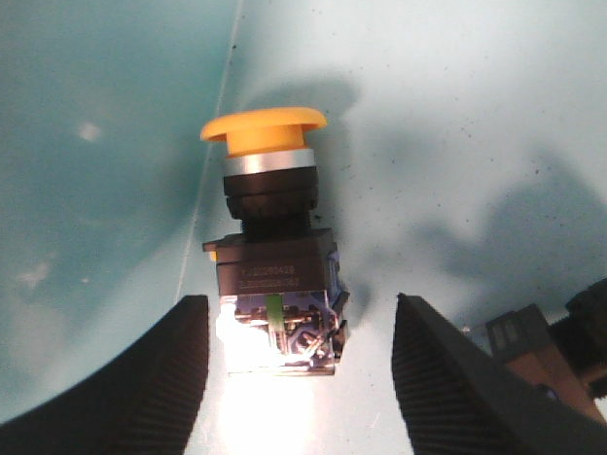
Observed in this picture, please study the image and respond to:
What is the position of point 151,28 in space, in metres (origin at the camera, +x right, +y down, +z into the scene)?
(-0.042, -0.055, 0.131)

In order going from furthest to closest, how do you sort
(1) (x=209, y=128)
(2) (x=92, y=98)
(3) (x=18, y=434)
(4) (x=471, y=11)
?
1. (4) (x=471, y=11)
2. (1) (x=209, y=128)
3. (2) (x=92, y=98)
4. (3) (x=18, y=434)

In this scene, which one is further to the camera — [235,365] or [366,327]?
[366,327]

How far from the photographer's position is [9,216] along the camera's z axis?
10.4cm

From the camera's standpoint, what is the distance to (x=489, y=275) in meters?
0.167

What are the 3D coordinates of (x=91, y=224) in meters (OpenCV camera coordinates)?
(-0.057, -0.001, 0.130)

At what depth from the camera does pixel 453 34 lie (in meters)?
0.170

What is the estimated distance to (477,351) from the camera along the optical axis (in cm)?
9.0

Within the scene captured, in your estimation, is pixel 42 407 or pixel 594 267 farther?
pixel 594 267

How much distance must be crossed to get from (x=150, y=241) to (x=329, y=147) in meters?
0.072

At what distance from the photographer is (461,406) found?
77mm

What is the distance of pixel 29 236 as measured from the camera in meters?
0.111

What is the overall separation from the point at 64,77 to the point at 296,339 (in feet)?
0.297

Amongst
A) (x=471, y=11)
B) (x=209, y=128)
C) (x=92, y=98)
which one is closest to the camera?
(x=92, y=98)

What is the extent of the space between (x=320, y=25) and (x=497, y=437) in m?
0.150

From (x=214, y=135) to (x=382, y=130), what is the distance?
0.067 m

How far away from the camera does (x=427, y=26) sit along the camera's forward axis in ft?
0.560

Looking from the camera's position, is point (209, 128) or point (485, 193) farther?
point (485, 193)

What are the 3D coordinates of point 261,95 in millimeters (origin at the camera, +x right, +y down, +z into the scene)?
(-16, -50, 179)

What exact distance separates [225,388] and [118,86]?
0.118 m

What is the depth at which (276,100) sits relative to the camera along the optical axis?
0.585ft

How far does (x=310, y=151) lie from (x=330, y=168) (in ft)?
0.103

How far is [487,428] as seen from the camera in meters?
0.067
